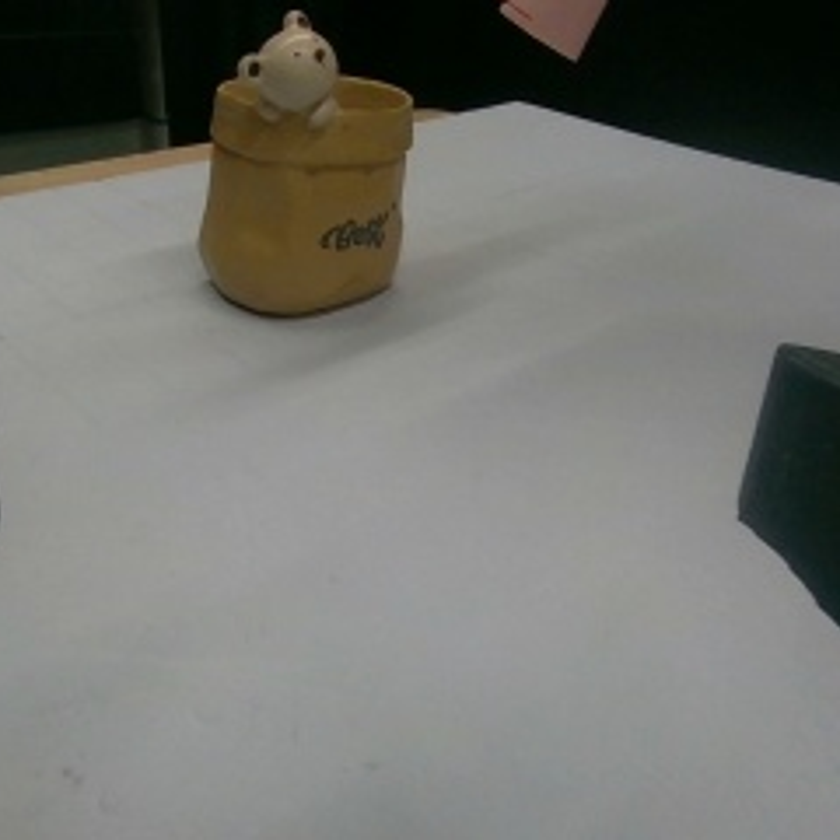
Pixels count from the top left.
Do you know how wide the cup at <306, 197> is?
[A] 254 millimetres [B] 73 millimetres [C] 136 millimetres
B
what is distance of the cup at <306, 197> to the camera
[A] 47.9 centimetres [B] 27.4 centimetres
B
